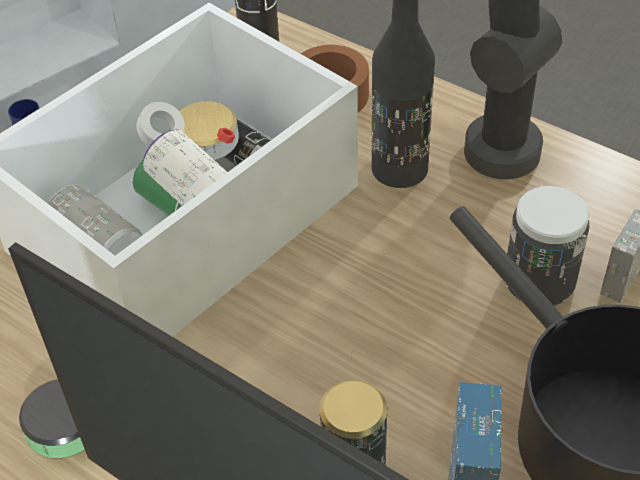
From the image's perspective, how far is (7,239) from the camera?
130.3 cm

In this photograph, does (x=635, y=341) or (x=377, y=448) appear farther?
(x=635, y=341)

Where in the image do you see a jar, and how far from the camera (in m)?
(550, 240), 1.167 m

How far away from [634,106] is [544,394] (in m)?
1.764

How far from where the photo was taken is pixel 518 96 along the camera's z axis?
4.315ft

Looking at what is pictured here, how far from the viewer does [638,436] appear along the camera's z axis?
113.0 cm

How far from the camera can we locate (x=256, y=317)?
1.258m

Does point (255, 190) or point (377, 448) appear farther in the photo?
point (255, 190)

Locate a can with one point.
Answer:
(357, 416)

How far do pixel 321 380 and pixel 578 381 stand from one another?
286 millimetres

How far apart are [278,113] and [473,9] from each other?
178.9 centimetres

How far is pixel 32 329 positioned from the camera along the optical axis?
49.48 inches

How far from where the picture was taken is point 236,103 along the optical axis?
1472 millimetres

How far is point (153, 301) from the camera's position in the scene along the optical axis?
3.861 ft

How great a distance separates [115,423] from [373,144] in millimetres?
585

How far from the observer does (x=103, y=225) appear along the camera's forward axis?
125.6 centimetres

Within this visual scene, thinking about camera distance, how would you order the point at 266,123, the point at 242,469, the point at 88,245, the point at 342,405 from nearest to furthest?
the point at 242,469 → the point at 342,405 → the point at 88,245 → the point at 266,123

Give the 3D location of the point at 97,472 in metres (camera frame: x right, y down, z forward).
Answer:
(-0.237, 0.247, 1.127)

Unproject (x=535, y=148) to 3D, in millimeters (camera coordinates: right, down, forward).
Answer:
(282, -120, 1385)
